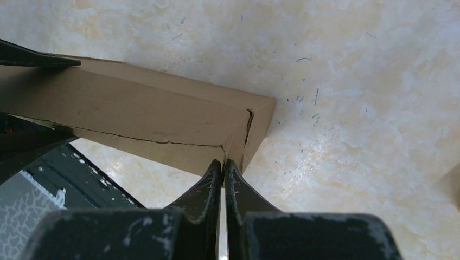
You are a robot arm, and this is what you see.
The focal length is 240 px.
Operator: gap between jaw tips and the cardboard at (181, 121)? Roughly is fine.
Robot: 40mm
